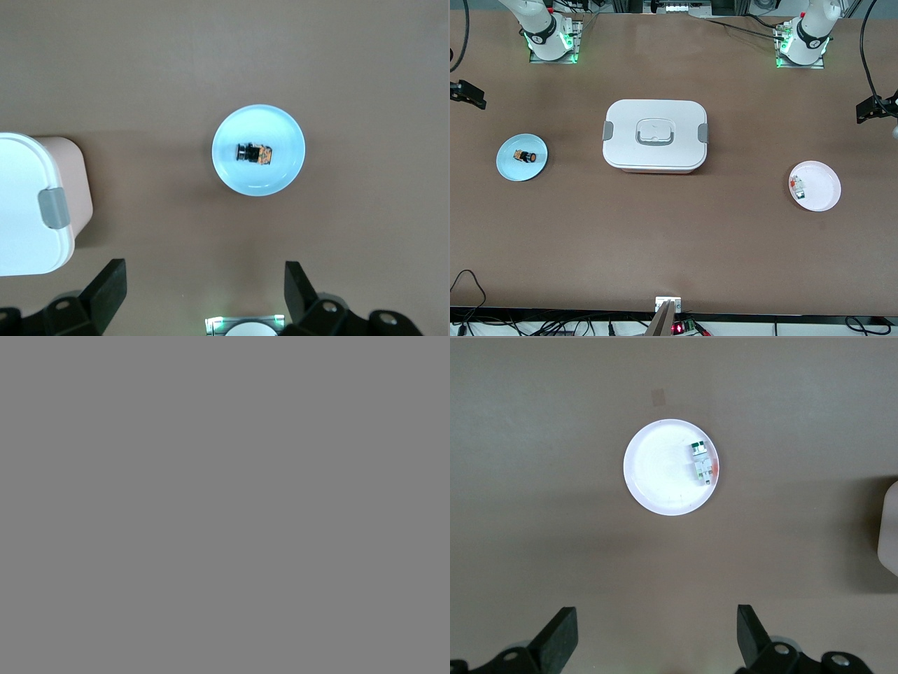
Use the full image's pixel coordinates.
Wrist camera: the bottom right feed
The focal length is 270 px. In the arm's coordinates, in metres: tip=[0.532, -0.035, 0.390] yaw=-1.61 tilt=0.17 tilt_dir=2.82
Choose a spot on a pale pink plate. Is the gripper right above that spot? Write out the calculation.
Pale pink plate: at (660, 471)
Where the gripper would land: (679, 491)
Gap right in the image: about -0.039 m
Gap up in the image: about 0.042 m
Image right, in the arm's axes = (cos(yaw), sin(yaw)) = (cos(-1.61), sin(-1.61)) = (-0.039, -0.999)
Image up, in the arm's axes = (-sin(yaw), cos(yaw)) = (0.999, -0.039)
Move = gap right * image right + gap up * image up = -0.039 * (-0.039, -0.999) + 0.042 * (0.999, -0.039) = (0.043, 0.037) m
Goal = tip + move = (0.532, -0.035) + (0.043, 0.037) = (0.575, 0.002) m
Distance to move = sqrt(0.043^2 + 0.037^2) = 0.057 m
Lined up (within 0.02 m)? 0.057 >= 0.02, so no
